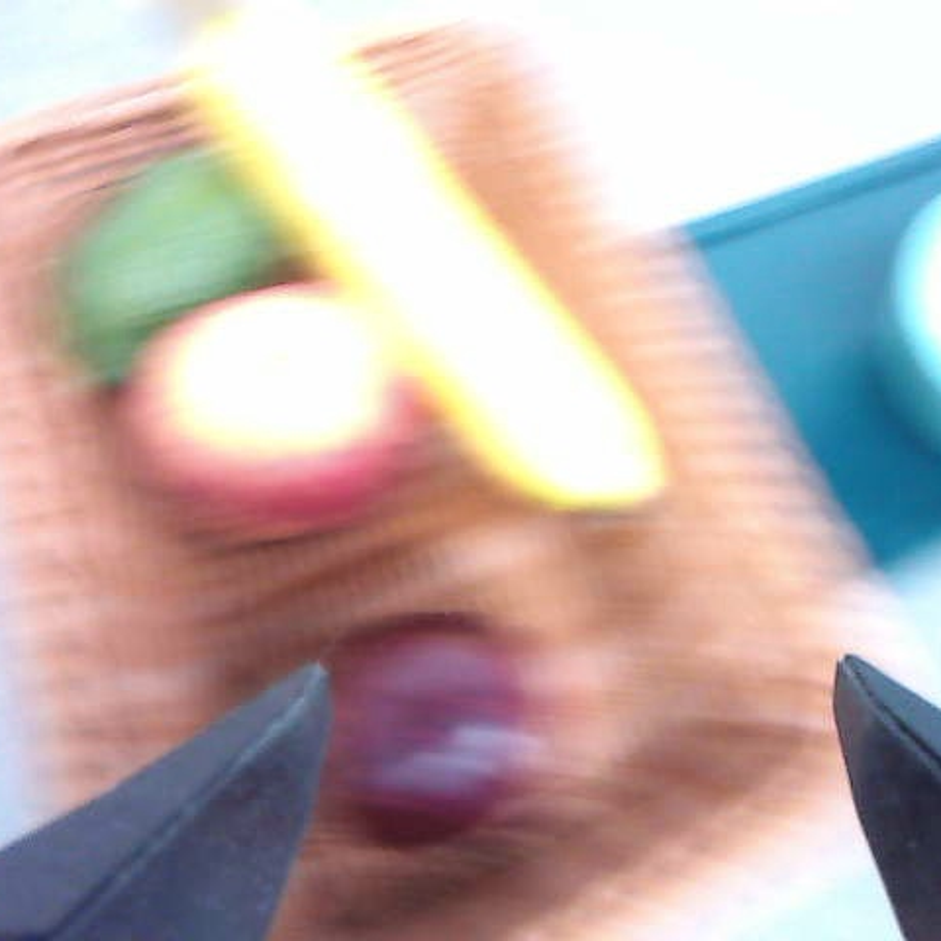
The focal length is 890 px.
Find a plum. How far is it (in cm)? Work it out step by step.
Pixel: (436, 732)
Opposite edges: (422, 842), (435, 617)
Span in pixels = √((435 − 422)² + (842 − 617)²) = 225 px
Real span ≈ 5.6 cm
Distance from the camera = focal length × real span ÷ span in pixels = 890 × 5.6 ÷ 225 = 22.2 cm
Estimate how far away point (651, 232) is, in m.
0.361
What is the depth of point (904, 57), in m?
0.416
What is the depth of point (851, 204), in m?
0.375
